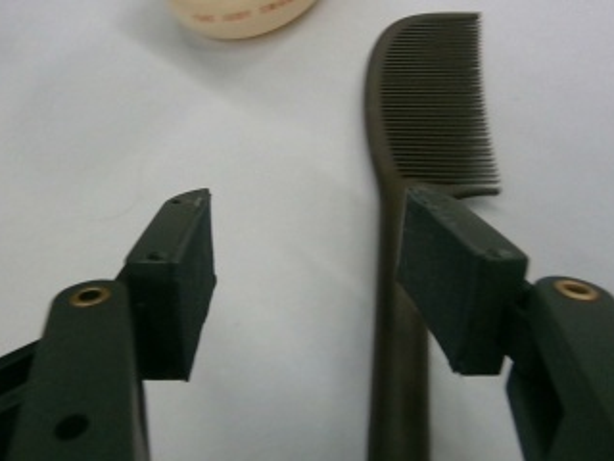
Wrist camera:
1. Please report the distance between the lens and the surface at (532, 302).
Approximately 77 mm.
2. Estimate the distance from the camera to the surface at (238, 365).
The surface at (238, 365) sits about 152 mm away.
3. Depth of the surface at (593, 175) from the viewer?
The camera is 162 mm from the surface at (593, 175).
